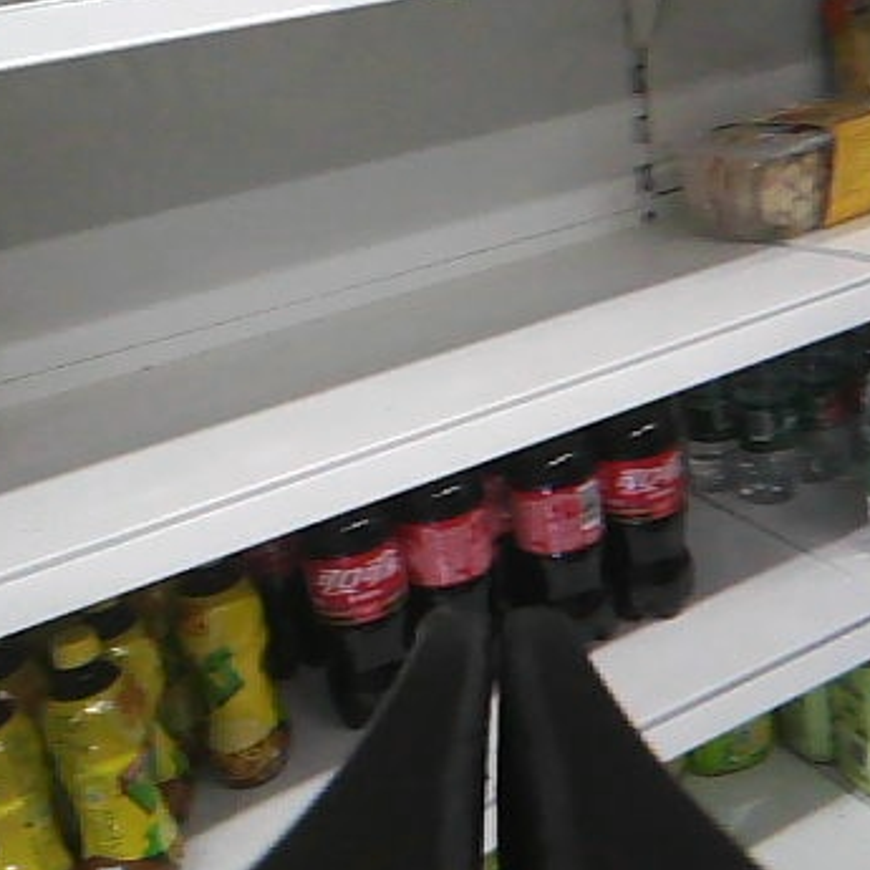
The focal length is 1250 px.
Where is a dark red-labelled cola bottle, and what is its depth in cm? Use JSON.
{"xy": [639, 445], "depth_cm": 105.0}
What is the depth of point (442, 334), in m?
1.00
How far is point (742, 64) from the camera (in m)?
1.26
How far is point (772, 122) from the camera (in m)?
1.13
